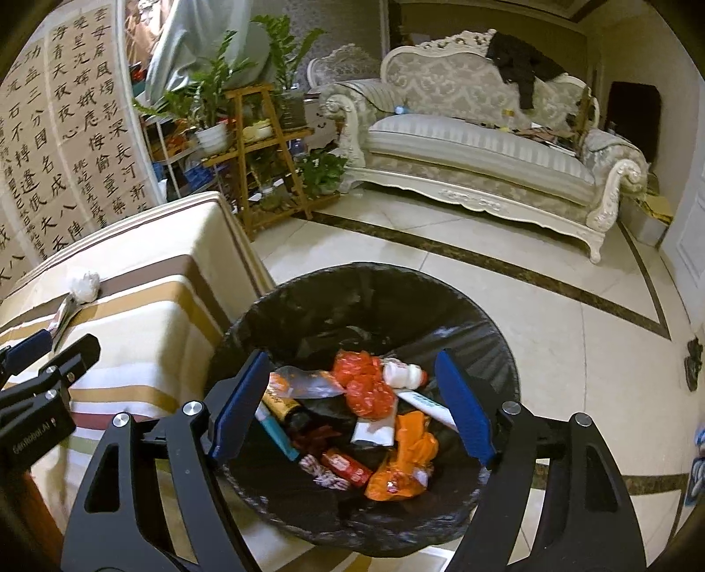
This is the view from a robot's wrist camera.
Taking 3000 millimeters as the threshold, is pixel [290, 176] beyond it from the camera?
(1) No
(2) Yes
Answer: 1
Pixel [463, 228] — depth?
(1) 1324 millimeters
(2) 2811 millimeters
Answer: 1
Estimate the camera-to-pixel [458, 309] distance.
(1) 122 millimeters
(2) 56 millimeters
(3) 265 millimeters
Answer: 3
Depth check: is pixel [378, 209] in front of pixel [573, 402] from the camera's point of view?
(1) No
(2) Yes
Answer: 1
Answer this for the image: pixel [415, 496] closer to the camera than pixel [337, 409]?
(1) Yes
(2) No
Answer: 1
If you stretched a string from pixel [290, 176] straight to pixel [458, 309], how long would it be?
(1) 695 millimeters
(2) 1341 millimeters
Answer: 2
